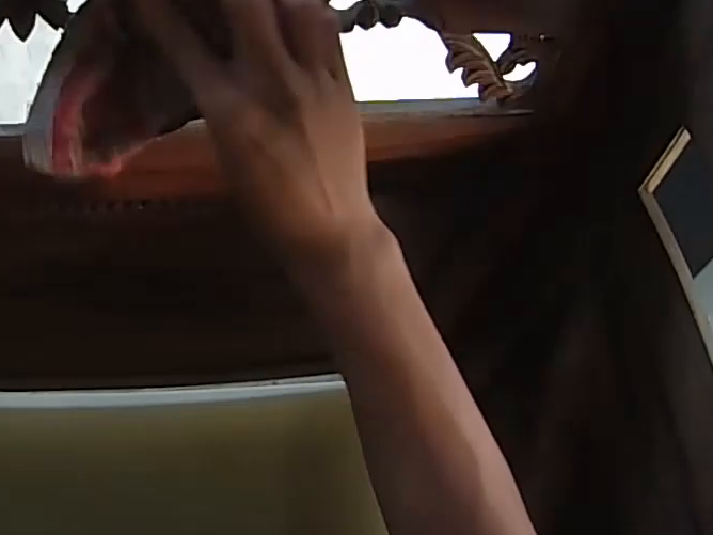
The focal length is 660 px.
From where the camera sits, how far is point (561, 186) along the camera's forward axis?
1.833 feet

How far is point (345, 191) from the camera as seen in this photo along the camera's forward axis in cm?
32.2

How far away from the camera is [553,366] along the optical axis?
0.593 m

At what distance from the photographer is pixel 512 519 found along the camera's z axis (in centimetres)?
32.4

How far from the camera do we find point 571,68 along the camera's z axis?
46.7 cm

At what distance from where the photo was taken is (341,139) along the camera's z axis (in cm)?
32.1

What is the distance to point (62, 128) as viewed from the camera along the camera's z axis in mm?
266
